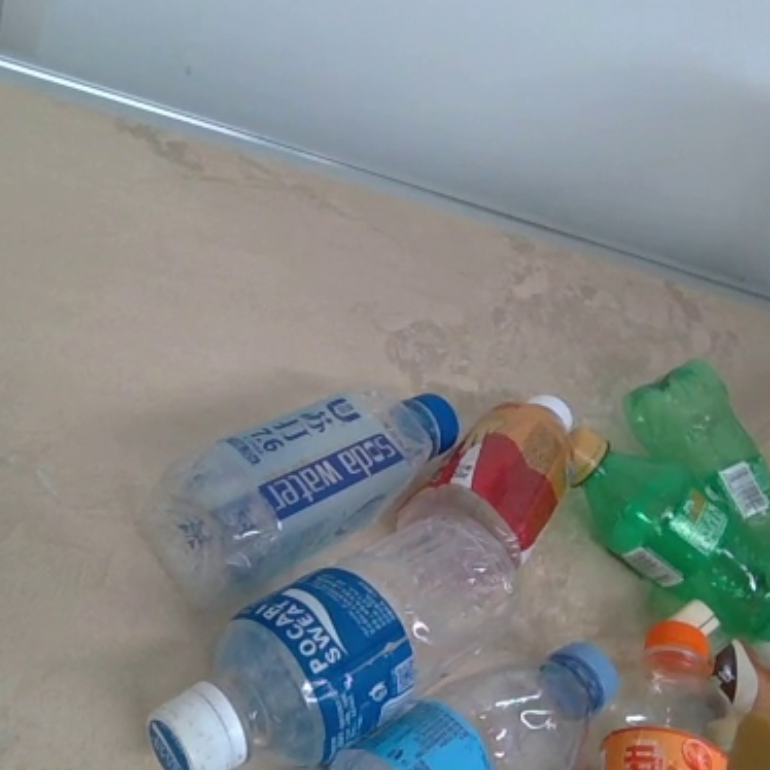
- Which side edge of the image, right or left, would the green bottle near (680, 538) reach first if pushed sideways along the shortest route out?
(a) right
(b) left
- a
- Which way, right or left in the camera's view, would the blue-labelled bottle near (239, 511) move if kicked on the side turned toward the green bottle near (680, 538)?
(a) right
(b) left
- b
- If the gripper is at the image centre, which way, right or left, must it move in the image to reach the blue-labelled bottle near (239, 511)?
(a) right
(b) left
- b
